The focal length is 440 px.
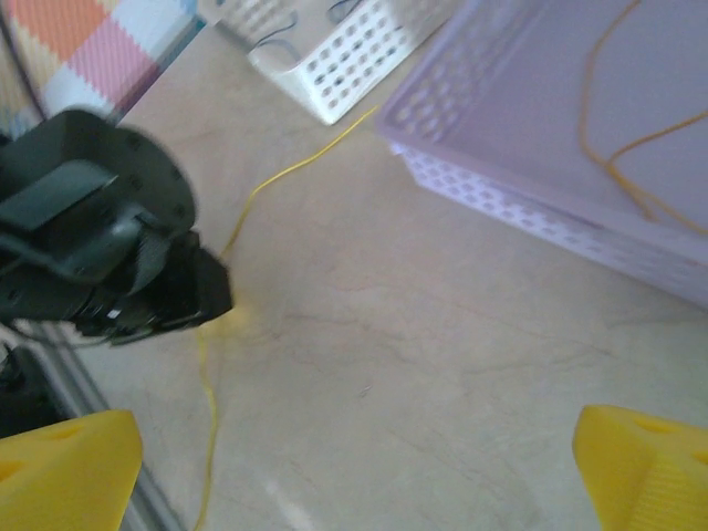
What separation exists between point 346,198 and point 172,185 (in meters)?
0.194

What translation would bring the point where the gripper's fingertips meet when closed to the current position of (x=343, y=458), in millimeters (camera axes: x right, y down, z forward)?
(-5, 97, 205)

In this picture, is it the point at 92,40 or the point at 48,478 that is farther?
the point at 92,40

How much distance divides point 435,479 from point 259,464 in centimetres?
13.0

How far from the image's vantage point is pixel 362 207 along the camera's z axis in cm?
37.8

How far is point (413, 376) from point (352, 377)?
46 millimetres

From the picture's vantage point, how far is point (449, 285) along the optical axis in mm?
320

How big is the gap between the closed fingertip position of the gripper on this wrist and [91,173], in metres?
0.153

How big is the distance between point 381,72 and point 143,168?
28.8 cm

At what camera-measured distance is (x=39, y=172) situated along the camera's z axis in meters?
0.172

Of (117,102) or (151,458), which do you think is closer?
(151,458)

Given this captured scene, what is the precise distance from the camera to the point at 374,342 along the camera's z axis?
0.324m

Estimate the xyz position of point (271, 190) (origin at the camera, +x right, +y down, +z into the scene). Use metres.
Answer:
(-0.076, -0.075, 0.427)

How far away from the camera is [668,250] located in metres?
0.201

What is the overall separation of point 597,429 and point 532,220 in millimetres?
221

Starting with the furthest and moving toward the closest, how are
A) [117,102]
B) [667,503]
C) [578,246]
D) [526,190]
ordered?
[117,102]
[578,246]
[526,190]
[667,503]

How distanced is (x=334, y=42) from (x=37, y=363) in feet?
1.426

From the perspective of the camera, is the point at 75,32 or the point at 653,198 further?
the point at 75,32

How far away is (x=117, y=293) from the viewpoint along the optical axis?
244mm

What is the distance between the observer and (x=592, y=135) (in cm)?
32.2

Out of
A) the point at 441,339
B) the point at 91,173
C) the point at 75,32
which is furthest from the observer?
the point at 75,32

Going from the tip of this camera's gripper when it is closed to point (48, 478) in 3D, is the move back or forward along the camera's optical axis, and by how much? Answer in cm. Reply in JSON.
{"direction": "back", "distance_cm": 2.5}

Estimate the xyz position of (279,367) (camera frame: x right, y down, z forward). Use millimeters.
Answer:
(-55, 80, 345)

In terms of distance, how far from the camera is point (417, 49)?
42.8cm

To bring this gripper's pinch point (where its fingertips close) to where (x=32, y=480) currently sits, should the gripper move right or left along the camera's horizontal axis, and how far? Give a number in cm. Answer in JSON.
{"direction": "left", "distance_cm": 4.9}

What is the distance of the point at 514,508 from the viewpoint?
0.820 ft

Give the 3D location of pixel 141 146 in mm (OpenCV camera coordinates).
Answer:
(-99, -58, 206)
